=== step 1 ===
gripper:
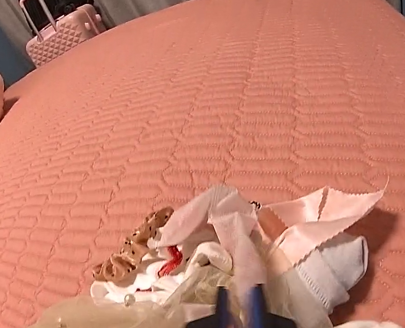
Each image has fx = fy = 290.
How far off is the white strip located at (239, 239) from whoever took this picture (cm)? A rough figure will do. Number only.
14
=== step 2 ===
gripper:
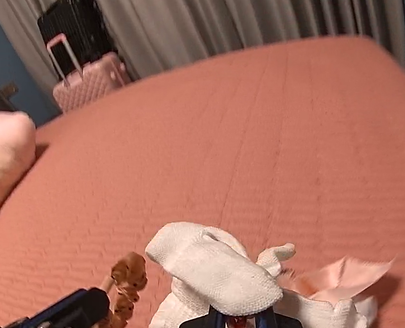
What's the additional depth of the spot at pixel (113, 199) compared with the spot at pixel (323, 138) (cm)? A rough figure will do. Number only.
9
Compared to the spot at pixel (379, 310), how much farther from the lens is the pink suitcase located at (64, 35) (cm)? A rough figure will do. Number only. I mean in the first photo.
122
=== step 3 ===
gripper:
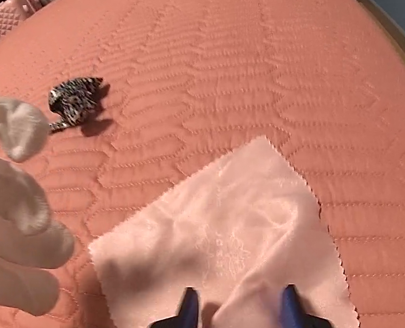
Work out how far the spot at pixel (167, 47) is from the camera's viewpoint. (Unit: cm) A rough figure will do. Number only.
28
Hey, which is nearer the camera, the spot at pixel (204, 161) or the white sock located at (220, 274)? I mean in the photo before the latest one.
white sock located at (220, 274)
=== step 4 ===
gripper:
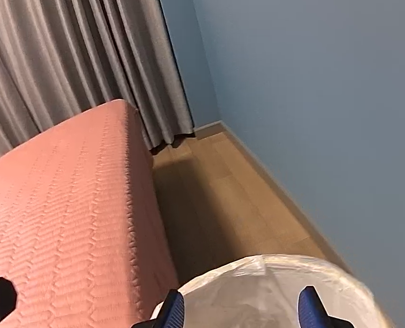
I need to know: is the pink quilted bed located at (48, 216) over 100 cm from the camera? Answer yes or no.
no
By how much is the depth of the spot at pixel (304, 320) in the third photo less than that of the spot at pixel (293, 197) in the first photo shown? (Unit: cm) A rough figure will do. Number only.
14
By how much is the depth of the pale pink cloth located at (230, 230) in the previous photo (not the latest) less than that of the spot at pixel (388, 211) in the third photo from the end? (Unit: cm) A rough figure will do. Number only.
15
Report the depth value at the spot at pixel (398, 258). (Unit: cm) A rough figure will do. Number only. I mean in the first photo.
16
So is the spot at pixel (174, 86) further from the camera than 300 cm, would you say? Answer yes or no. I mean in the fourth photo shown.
no
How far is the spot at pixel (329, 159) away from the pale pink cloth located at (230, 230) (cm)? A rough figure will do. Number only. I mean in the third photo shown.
7
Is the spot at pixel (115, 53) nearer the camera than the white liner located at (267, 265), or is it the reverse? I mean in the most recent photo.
white liner located at (267, 265)
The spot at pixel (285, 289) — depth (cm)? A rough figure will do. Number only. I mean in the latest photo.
30
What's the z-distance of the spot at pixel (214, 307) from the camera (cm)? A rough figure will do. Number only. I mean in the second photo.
10
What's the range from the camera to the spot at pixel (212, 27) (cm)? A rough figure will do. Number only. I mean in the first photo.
61
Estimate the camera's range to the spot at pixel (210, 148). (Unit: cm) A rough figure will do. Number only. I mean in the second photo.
54
